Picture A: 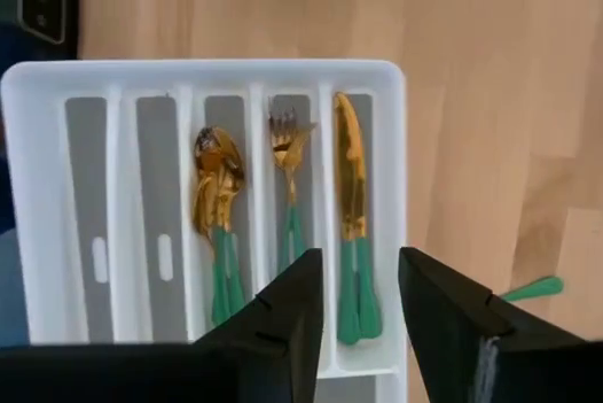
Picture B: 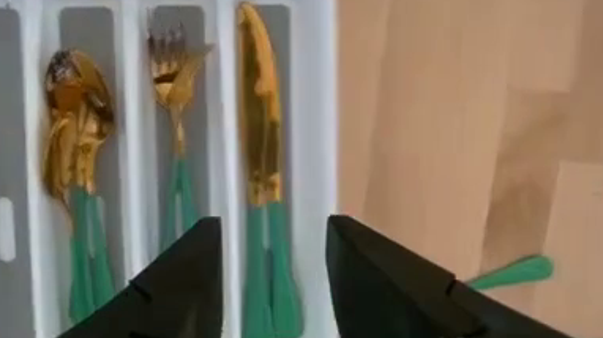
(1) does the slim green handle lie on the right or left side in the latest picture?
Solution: right
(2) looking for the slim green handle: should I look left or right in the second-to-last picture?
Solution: right
